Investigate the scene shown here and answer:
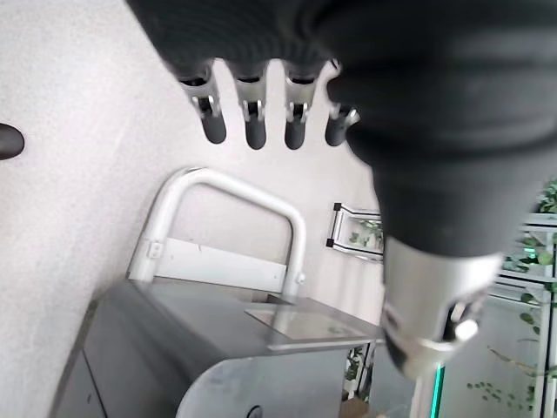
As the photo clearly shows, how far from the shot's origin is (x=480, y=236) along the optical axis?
0.189 feet

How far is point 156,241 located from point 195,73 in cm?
50.5

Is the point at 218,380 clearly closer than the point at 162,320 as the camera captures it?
Yes

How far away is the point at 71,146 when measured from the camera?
1.621 feet

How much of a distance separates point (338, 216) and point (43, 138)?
82.4 cm

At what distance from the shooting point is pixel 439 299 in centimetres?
6.8

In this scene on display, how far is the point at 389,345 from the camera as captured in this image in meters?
0.09

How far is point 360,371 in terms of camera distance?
0.44 m

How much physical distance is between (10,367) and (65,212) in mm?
273

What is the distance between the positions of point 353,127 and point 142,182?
0.60 metres

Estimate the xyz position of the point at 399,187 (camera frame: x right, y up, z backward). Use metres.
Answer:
(0.026, 0.008, -0.061)

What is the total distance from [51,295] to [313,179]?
740 mm

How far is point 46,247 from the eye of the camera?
47.8cm

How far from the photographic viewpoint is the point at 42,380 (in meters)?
0.48

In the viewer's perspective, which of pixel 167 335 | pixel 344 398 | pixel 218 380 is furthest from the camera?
pixel 344 398

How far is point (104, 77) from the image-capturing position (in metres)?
0.52

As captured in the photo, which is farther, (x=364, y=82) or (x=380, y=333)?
(x=380, y=333)

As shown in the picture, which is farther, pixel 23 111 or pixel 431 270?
pixel 23 111

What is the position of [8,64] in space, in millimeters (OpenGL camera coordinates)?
(-441, 255, -428)

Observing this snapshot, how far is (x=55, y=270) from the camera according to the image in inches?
19.12

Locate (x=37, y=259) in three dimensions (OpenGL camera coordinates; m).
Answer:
(-0.425, -0.061, -0.471)

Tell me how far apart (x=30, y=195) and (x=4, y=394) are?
33.5 centimetres

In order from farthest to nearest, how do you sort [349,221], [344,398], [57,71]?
[349,221] → [57,71] → [344,398]
